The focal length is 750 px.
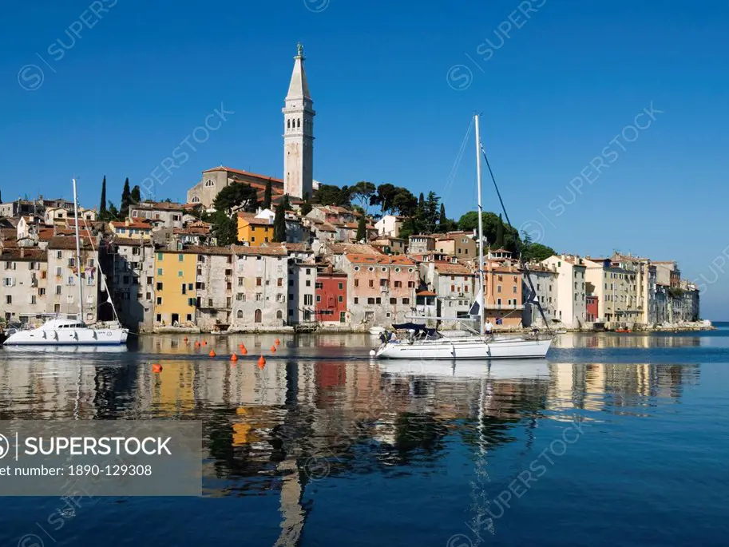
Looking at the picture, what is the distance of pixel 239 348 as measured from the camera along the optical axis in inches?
2133

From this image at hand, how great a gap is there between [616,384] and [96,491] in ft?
80.2

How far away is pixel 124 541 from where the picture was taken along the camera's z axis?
11244 millimetres

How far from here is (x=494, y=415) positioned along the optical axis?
2255cm

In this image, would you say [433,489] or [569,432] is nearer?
[433,489]

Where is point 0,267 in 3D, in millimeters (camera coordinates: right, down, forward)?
(-33435, -583, 69527)

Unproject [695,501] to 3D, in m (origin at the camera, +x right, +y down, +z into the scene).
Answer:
(5.96, 4.11, 13.44)

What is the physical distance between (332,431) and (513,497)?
6746mm

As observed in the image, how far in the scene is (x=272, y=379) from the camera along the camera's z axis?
32.7 metres

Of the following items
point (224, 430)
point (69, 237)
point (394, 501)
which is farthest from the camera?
point (69, 237)

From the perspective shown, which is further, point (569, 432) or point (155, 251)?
point (155, 251)

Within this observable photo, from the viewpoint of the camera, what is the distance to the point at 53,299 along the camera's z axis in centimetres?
6996

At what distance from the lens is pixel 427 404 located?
82.2 ft

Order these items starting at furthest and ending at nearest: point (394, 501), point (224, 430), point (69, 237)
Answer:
point (69, 237)
point (224, 430)
point (394, 501)

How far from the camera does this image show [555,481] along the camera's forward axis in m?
14.9

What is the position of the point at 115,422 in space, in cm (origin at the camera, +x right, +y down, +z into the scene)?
(-659, 395, 2000)

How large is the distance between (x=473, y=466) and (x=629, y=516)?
380 cm

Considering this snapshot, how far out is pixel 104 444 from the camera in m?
17.5

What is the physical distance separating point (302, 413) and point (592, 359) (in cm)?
2995

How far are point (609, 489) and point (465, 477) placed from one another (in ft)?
8.97

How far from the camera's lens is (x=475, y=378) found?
111ft

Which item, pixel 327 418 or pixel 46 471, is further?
pixel 327 418

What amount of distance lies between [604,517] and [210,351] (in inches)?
1563
